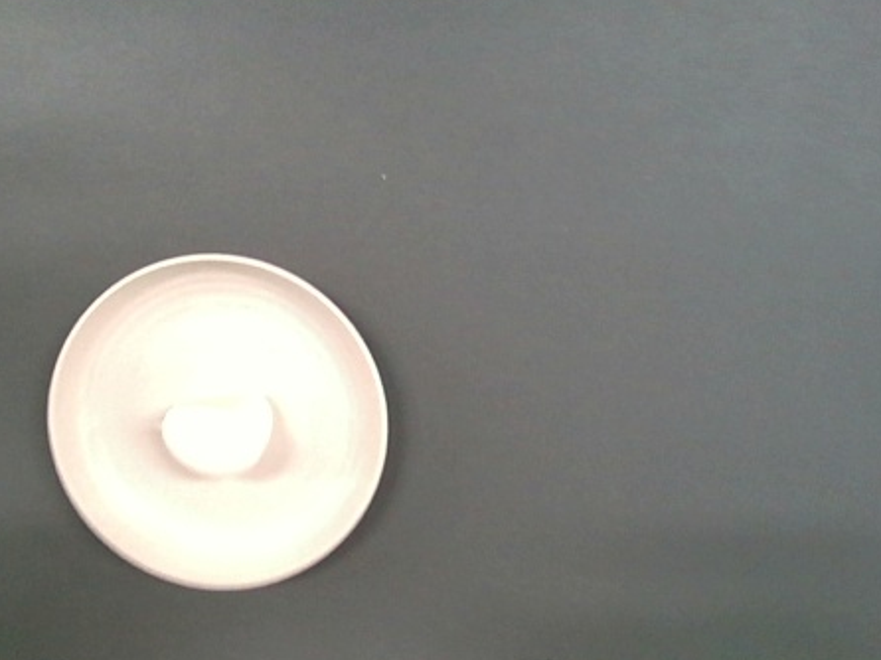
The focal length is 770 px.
Q: If this photo were rotated 90 degrees clockwise, would the plate at (129, 498) end up nearer the bottom or top?
A: Top
Q: If this photo were placed immediately to the right of another photo, would the bun be closer to the join than to this photo's outer edge?
A: Yes
